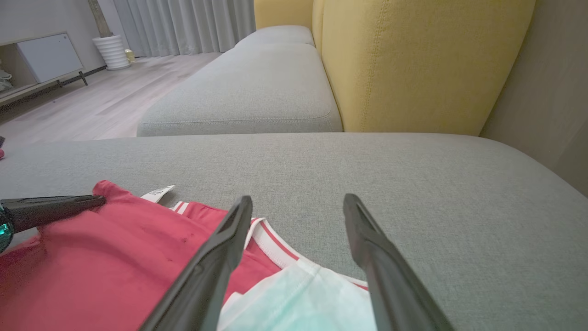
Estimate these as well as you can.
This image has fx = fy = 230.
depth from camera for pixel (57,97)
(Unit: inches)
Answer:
79.4 inches
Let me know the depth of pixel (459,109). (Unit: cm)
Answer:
47.0 centimeters
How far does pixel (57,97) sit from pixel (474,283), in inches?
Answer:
123.3 inches
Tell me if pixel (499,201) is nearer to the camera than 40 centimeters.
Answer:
Yes
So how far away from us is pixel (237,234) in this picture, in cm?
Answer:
8.8 centimeters
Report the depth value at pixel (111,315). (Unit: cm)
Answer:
15.1 centimeters
